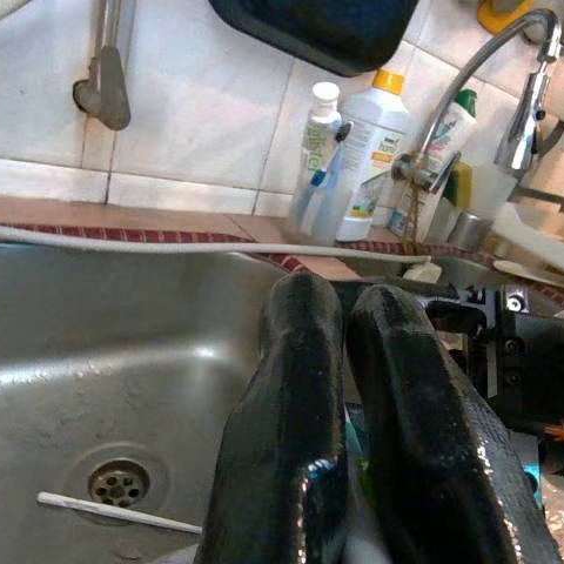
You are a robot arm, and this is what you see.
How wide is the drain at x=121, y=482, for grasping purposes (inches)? 2.0 in
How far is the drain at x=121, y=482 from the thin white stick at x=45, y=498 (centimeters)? 6.0 cm
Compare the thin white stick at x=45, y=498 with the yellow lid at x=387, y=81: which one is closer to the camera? The thin white stick
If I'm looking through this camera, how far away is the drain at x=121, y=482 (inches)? 16.1 in
